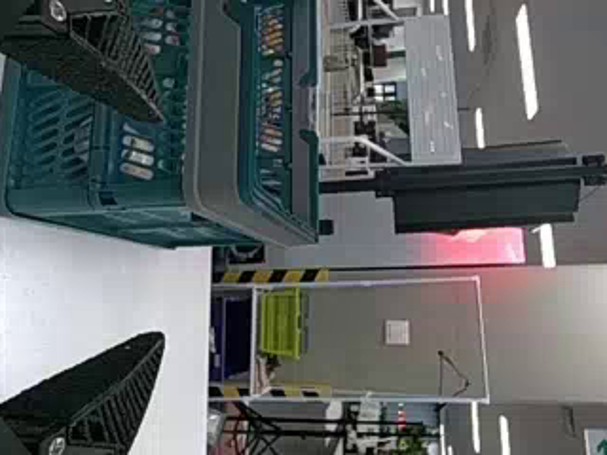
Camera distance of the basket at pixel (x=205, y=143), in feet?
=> 1.1
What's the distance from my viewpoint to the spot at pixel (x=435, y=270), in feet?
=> 7.4
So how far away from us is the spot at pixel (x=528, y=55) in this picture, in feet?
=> 14.3
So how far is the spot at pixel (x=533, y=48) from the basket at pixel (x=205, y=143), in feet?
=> 16.4
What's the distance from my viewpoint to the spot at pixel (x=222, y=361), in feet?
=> 6.0
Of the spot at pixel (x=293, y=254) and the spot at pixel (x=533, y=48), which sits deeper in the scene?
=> spot at pixel (x=533, y=48)
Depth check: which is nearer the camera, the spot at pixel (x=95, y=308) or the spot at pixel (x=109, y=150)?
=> spot at pixel (x=109, y=150)
